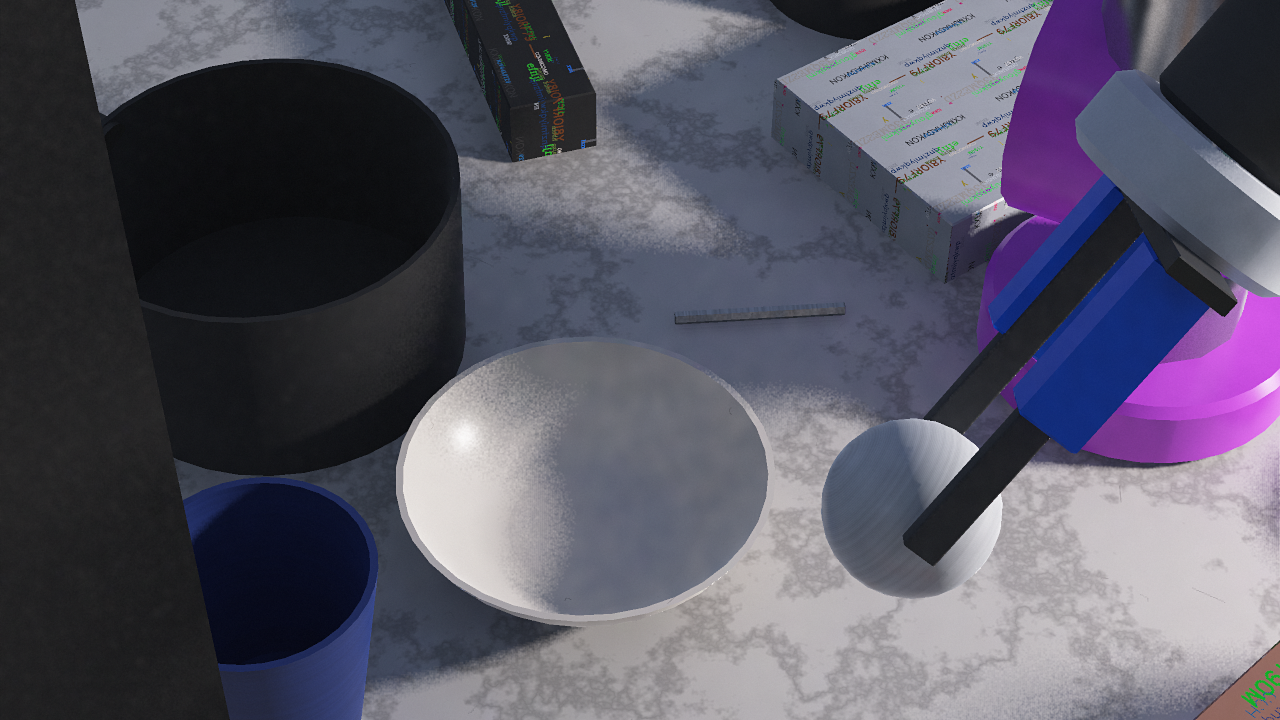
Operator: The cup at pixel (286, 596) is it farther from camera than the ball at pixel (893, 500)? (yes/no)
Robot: yes
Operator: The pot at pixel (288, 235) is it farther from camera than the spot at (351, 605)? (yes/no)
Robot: yes
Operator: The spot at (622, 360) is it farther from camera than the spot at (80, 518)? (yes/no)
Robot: yes
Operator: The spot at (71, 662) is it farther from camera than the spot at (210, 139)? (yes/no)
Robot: no
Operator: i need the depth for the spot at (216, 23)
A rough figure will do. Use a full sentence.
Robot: The distance between the lens and the spot at (216, 23) is 120 centimetres.
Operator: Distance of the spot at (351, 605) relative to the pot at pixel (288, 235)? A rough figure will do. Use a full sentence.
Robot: The segment joining the pot at pixel (288, 235) and the spot at (351, 605) has a length of 26 centimetres.
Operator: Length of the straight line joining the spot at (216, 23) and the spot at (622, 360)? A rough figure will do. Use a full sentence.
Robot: The vector from the spot at (216, 23) to the spot at (622, 360) has a length of 36 centimetres.
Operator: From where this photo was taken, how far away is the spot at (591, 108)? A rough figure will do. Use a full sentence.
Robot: The camera depth at the spot at (591, 108) is 111 centimetres.
